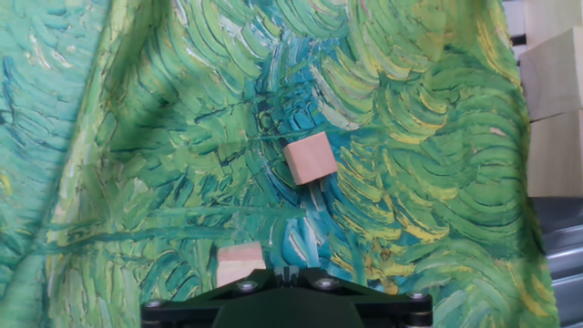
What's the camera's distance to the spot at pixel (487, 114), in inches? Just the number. 13
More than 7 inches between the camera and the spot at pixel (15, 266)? yes
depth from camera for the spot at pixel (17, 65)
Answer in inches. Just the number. 12
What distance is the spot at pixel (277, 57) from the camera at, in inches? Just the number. 13
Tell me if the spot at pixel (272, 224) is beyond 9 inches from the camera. yes
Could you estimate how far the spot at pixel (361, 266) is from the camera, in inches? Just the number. 13
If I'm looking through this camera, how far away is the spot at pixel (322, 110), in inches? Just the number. 13
